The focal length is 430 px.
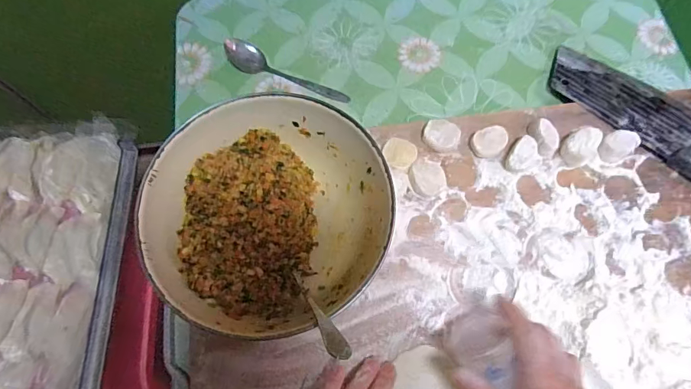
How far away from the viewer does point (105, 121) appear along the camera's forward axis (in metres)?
0.47

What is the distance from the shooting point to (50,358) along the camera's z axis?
0.42m

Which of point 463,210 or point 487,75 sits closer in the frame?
point 463,210

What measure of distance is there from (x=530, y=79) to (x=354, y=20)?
224 millimetres

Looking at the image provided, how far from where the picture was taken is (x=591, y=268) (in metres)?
0.40

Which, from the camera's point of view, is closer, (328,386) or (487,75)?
(328,386)

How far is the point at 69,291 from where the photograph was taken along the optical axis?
444mm

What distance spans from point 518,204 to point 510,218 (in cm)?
1.7

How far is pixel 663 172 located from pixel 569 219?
11.4 centimetres

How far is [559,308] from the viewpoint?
1.271 feet

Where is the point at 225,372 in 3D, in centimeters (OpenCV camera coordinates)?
(-10.7, 15.8, 37.9)

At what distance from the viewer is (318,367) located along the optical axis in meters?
0.38

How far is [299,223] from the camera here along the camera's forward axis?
1.307 ft

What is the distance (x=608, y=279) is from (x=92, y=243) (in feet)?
1.64

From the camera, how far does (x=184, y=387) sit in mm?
385

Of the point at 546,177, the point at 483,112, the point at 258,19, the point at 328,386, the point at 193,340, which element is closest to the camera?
the point at 328,386

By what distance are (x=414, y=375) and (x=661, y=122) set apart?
0.37 meters

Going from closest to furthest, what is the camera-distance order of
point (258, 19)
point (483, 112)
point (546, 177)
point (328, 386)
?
point (328, 386), point (546, 177), point (483, 112), point (258, 19)

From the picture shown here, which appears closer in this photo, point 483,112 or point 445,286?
point 445,286

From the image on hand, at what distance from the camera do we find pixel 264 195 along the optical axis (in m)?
0.37

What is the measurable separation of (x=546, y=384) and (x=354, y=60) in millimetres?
386

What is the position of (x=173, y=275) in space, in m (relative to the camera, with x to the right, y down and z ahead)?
(-0.140, 0.066, 0.349)

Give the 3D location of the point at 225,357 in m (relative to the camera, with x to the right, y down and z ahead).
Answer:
(-0.107, 0.145, 0.383)
